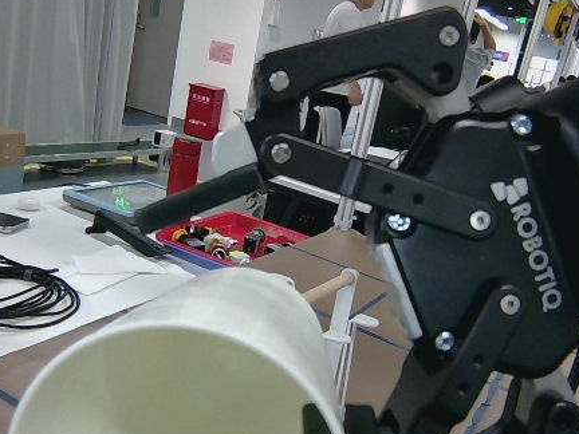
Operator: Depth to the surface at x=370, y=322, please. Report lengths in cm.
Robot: 61.9 cm
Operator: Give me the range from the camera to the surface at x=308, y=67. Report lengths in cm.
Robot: 16.4 cm
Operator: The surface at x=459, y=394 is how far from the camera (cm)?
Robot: 17.2 cm
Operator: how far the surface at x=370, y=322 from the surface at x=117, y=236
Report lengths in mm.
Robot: 840 mm
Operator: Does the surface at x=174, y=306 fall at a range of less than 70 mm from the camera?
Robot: no
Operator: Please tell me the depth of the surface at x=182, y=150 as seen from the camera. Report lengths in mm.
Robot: 1377 mm
